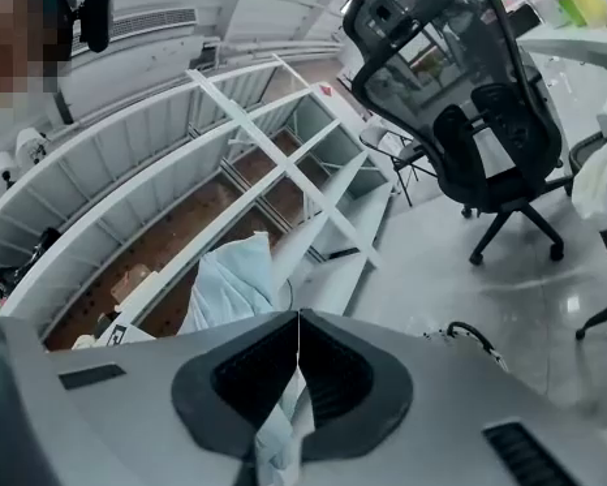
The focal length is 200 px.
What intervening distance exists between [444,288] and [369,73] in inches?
38.45

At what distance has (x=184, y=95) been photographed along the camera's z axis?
950mm

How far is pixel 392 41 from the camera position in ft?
0.98

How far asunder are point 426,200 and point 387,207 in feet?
1.54

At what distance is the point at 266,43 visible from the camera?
172.8cm

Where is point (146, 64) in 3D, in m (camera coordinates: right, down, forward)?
(-1.299, -1.410, 0.933)

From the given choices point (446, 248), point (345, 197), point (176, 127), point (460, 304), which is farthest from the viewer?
point (345, 197)

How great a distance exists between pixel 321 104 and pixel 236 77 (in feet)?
2.76

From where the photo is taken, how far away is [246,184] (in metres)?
1.60

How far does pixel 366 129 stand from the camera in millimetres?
1499

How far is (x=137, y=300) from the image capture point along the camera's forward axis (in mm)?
628

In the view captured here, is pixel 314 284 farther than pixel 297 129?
No

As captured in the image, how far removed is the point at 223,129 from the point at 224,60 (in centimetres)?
152.4

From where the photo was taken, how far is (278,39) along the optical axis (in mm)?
2188

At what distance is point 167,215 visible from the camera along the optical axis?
4.148 feet

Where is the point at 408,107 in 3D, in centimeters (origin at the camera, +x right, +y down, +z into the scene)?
(33.3, -41.1, 48.3)

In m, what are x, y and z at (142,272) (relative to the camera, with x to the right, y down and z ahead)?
(-0.689, 0.150, 0.711)

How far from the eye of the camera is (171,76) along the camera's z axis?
48.98 inches

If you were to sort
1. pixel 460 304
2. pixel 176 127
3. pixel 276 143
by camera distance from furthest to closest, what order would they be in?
1. pixel 276 143
2. pixel 176 127
3. pixel 460 304

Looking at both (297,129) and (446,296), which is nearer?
(446,296)

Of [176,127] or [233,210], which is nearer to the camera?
[233,210]

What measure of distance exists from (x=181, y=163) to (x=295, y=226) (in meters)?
1.10

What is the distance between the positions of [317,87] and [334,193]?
4.067 ft
